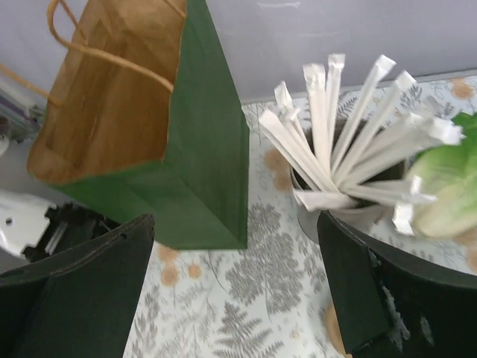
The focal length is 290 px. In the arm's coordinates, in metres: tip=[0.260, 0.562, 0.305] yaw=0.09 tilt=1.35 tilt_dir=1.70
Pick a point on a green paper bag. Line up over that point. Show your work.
Green paper bag: at (133, 148)
Going straight down, the gripper lands at: (279, 288)
Offset right in the picture ≈ -0.156 m
Offset up in the picture ≈ 0.146 m
Picture right, in the arm's axes = (cos(yaw), sin(yaw)) = (cos(0.09), sin(0.09)) = (0.996, 0.090)
Picture up, in the arm's axes = (-sin(yaw), cos(yaw)) = (-0.090, 0.996)
Move = offset right × picture right + offset up × picture up = -0.156 × (0.996, 0.090) + 0.146 × (-0.090, 0.996) = (-0.169, 0.131) m
New position = tip + move = (0.260, 0.562) + (-0.169, 0.131) = (0.091, 0.693) m
Length of the move = √((-0.169)² + 0.131²) = 0.214 m
Lined up to begin with (within 0.02 m)? 0.214 ≥ 0.02, so no
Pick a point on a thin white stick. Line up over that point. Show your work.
Thin white stick: at (383, 65)
Going straight down, the gripper lands at: (279, 288)
Offset right in the picture ≈ 0.117 m
Offset up in the picture ≈ 0.153 m
Picture right, in the arm's axes = (cos(yaw), sin(yaw)) = (cos(0.09), sin(0.09)) = (0.996, 0.090)
Picture up, in the arm's axes = (-sin(yaw), cos(yaw)) = (-0.090, 0.996)
Move = offset right × picture right + offset up × picture up = 0.117 × (0.996, 0.090) + 0.153 × (-0.090, 0.996) = (0.103, 0.163) m
New position = tip + move = (0.260, 0.562) + (0.103, 0.163) = (0.363, 0.725) m
Length of the move = √(0.103² + 0.163²) = 0.193 m
Lined up to begin with (within 0.02 m)? 0.193 ≥ 0.02, so no
